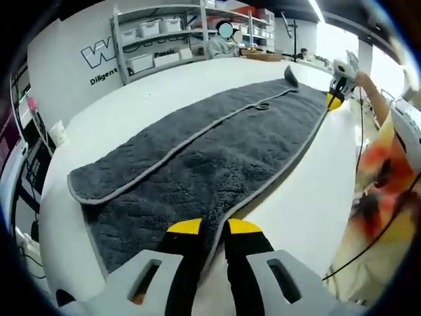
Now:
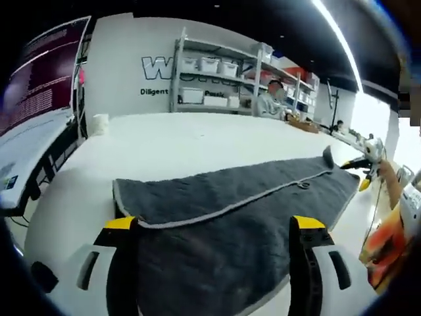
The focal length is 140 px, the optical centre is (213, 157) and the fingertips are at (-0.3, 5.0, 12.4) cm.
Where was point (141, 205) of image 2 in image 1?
[92, 184]
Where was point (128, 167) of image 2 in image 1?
[88, 159]
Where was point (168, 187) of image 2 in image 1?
[113, 156]
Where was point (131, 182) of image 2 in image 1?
[82, 169]
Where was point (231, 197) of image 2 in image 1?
[173, 140]
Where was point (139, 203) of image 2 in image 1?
[90, 183]
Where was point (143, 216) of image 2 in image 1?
[94, 194]
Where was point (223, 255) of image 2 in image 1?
[174, 204]
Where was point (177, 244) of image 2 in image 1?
[128, 209]
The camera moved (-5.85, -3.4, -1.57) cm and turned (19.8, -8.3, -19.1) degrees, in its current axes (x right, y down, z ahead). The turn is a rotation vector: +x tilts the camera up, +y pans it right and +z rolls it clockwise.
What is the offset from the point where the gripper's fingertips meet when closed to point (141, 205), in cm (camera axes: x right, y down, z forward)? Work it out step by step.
In image 1: (92, 184)
Lens distortion: too large to triangulate
Depth by eye ~ 17.3 cm
Right of the camera ~ -10.2 cm
Down from the camera ~ 6.8 cm
Offset = (right, down, depth) - fingertips = (-10.2, 6.8, 17.3) - (-0.3, 5.0, 12.4) = (-9.9, 1.8, 4.9) cm
Would closing now pinch that exact spot? no
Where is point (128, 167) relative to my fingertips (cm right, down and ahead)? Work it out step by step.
In image 1: (88, 159)
Lens distortion: too large to triangulate
Depth by eye ~ 27.5 cm
Right of the camera ~ -19.1 cm
Down from the camera ~ 2.2 cm
Offset = (right, down, depth) - fingertips = (-19.1, 2.2, 27.5) - (-0.3, 5.0, 12.4) = (-18.8, -2.8, 15.1) cm
Would closing now pinch that exact spot? no
